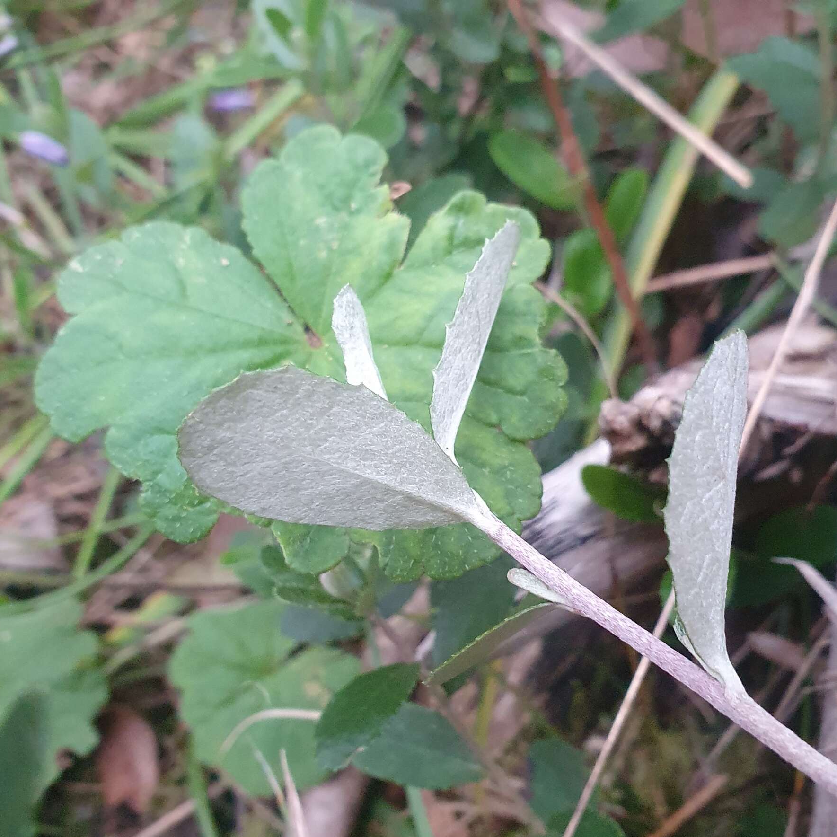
Q: longest dimension the dry bark piece located at 127,759
Answer in a sentence.
A: The estimated length of the dry bark piece located at 127,759 is 0.024 m.
Q: In this picture, how far from the camera is the silvery-white leaf located at 706,503? Answer in a sentence.
A: The image puts the silvery-white leaf located at 706,503 at a depth of 0.117 m.
Q: width check, the green rounded-lobed leaf located at 246,324 vs 0.03 m: is it wider
A: yes
Q: Estimate how far from the lens the green rounded-lobed leaf located at 246,324 is. Answer in a sentence.
A: The green rounded-lobed leaf located at 246,324 has a depth from the camera of 0.155 m.
Q: Roughly how long would you say the silvery-white leaf located at 706,503 is? Answer in a sentence.
A: The longest visible dimension of the silvery-white leaf located at 706,503 is 0.037 m.
